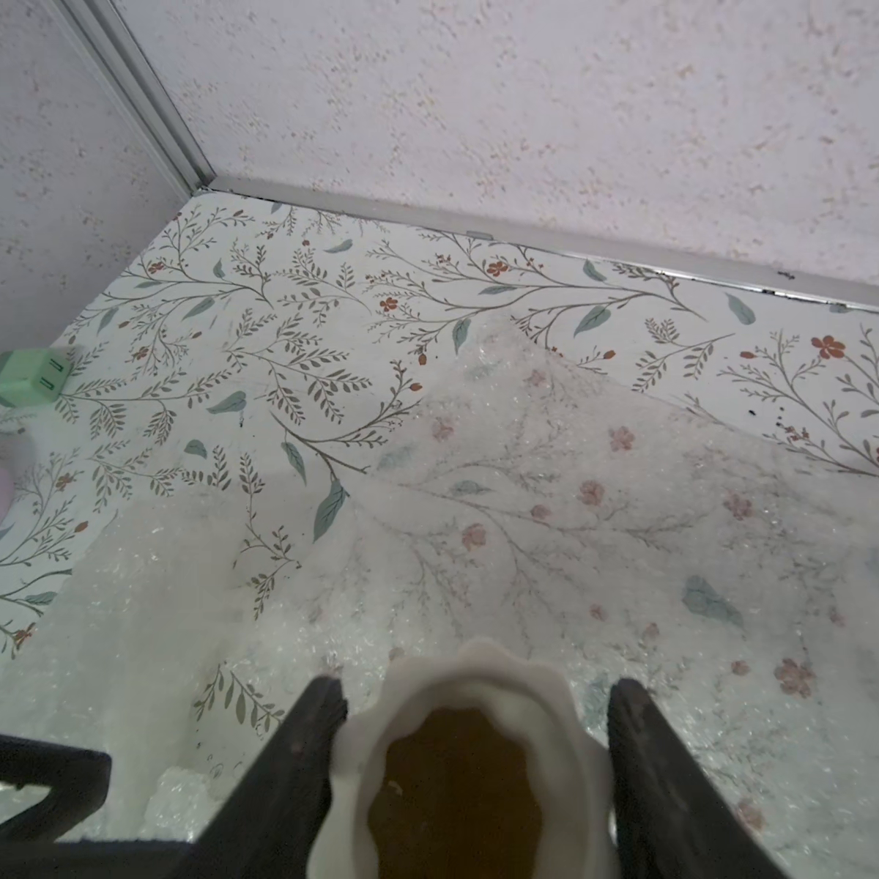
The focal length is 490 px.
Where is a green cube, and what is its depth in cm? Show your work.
Position in the image: (28, 373)
Opposite edges: (23, 349), (26, 405)
Size in the image = √((26 - 23)² + (405 - 349)²) = 56 px
Real size ≈ 4.5 cm
Depth = focal length × real size / size in the image = 490 × 4.5 / 56 = 39.4 cm
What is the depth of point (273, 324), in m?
0.416
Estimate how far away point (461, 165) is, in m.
0.438
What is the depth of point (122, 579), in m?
0.241
